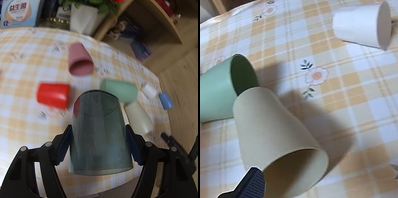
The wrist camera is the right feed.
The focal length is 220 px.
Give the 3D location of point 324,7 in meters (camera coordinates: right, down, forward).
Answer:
(0.042, -0.172, 0.391)

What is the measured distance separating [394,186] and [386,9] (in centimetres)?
22.2

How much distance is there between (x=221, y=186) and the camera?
0.778ft

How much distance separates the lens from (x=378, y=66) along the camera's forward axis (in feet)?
0.88

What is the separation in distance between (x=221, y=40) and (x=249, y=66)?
188 mm

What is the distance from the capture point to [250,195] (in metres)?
0.10

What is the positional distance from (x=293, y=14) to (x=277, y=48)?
0.10m

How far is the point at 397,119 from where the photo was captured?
22.0 centimetres

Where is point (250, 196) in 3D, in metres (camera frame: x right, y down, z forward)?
(-0.024, 0.045, 0.096)

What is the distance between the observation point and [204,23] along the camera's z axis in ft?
1.61

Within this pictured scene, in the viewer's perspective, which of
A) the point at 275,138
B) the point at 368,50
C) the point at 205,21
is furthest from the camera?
the point at 205,21

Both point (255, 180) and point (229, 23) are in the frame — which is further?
point (229, 23)

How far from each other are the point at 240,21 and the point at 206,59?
107mm

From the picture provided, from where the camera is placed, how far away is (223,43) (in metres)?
0.42

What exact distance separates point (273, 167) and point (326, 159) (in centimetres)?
6.0

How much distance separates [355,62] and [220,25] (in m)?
0.32

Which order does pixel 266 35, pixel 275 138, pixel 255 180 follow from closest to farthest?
1. pixel 255 180
2. pixel 275 138
3. pixel 266 35

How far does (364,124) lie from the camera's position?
228 mm

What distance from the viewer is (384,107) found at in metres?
0.23

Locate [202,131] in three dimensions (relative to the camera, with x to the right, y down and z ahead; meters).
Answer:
(-0.140, 0.044, 0.295)

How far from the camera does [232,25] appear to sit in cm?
44.2

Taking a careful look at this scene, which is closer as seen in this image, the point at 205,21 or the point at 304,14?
the point at 304,14
